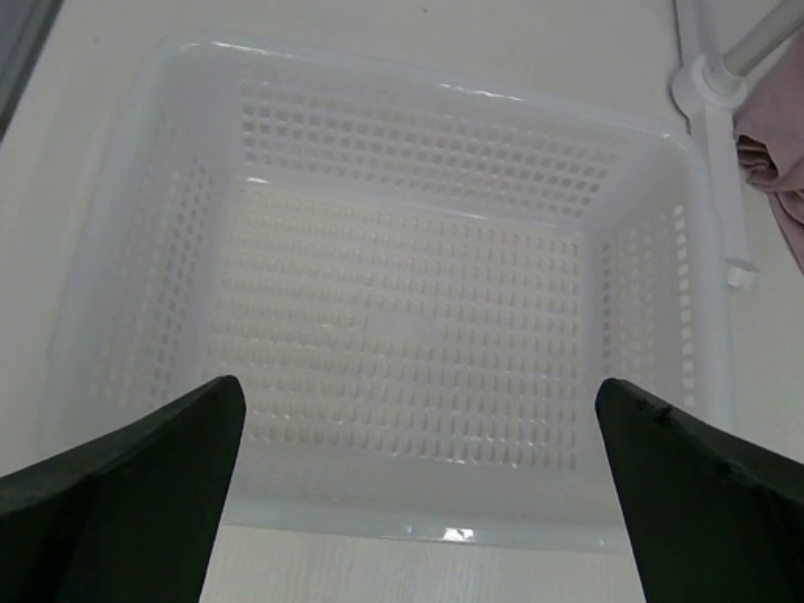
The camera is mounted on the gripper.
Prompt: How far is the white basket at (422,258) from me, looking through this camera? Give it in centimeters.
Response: Roughly 44.1 centimeters.

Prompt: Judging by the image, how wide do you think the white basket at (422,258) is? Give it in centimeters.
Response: Roughly 35.2 centimeters.

